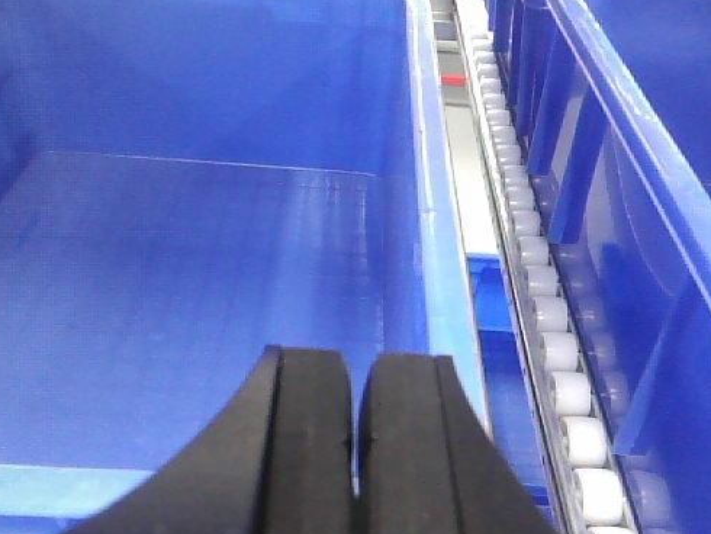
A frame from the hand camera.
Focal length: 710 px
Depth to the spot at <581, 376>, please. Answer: The depth is 46.4 cm.
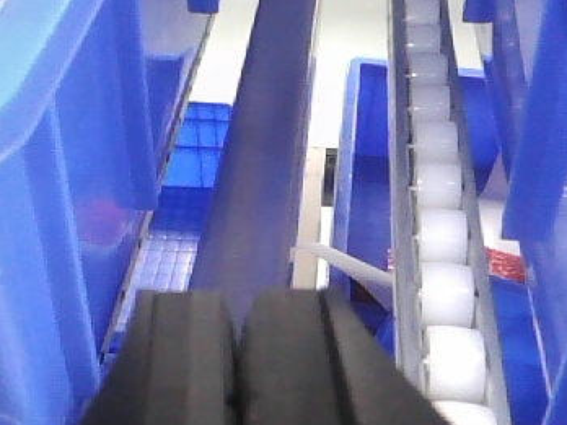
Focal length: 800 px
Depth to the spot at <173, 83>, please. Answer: The depth is 42.2 cm.
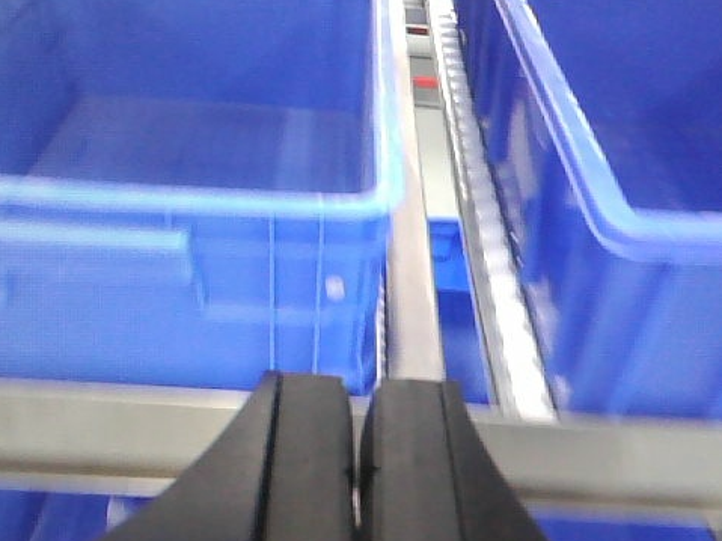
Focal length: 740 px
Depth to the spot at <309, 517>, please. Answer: The depth is 9.0 cm.
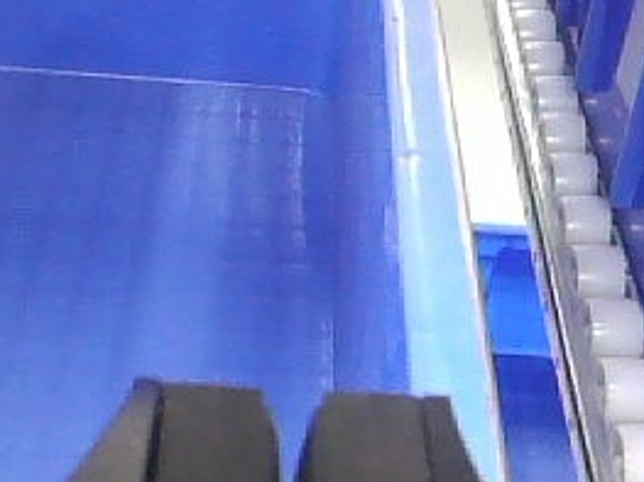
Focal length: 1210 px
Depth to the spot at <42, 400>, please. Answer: The depth is 43.1 cm.
